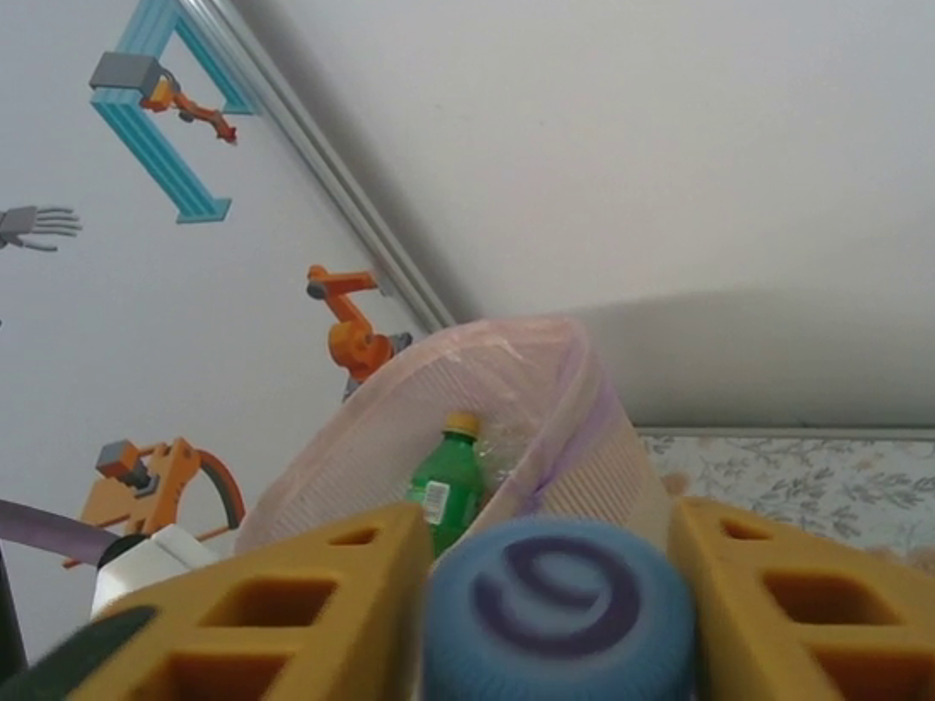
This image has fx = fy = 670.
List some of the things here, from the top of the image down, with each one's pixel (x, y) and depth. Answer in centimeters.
1. pink trash bin: [538, 388]; 53.7 cm
2. green plastic bottle: [449, 486]; 54.3 cm

